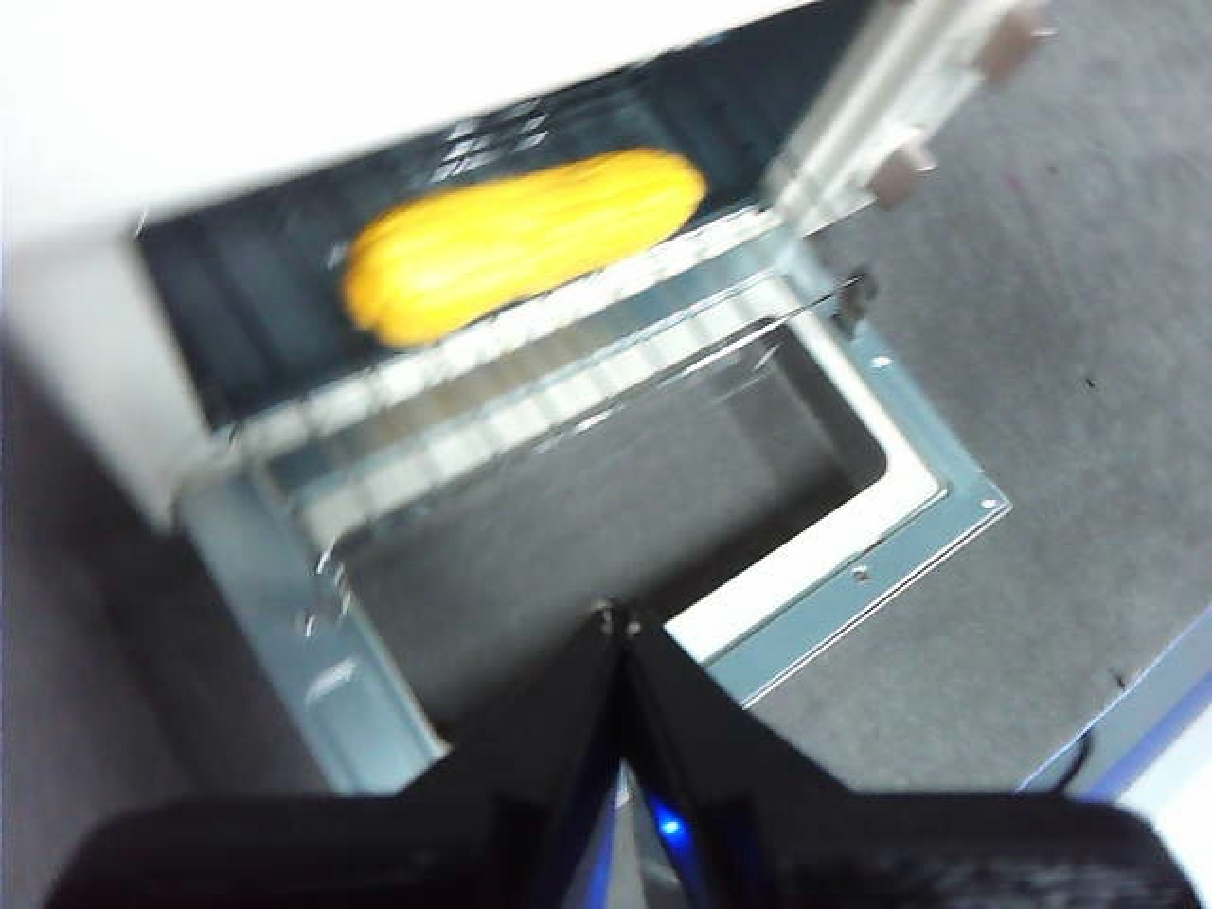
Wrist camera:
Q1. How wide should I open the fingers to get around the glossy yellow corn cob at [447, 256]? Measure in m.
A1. 0.038 metres

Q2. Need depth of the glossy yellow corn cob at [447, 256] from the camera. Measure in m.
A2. 0.260 metres

